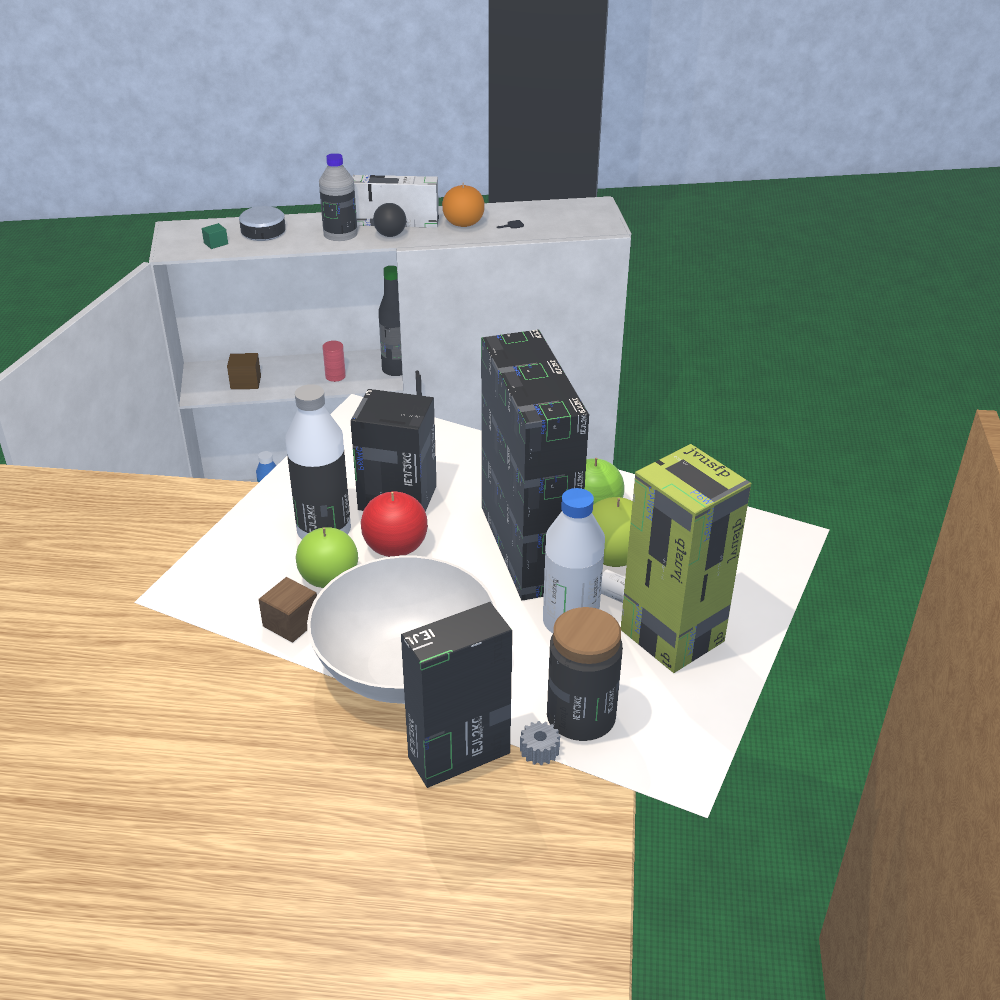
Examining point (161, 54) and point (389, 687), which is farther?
point (161, 54)

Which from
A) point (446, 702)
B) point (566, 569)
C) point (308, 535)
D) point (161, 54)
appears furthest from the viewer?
point (161, 54)

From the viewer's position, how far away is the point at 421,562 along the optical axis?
1239mm

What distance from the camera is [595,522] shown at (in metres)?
1.180

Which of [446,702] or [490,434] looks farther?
[490,434]

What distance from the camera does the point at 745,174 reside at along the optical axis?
4.094 metres

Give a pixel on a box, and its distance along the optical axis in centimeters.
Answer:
(683, 555), 111.6 centimeters

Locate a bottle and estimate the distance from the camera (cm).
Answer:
(317, 465), 128.4 cm

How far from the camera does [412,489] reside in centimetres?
136.2

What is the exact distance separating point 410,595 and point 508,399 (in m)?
0.225

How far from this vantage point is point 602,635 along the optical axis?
3.540 feet

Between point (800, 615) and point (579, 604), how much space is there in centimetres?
136.9

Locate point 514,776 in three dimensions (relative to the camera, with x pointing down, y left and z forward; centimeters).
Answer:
(24.8, -1.3, 110.4)

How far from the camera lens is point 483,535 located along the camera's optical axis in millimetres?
1366

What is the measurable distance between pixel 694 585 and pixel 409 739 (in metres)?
0.297

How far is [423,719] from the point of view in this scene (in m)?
1.037

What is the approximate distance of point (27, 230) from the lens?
378.3cm

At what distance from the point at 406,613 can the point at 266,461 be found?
4.800 ft

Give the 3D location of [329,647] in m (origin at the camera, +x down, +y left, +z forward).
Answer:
(0.142, 0.164, 1.188)
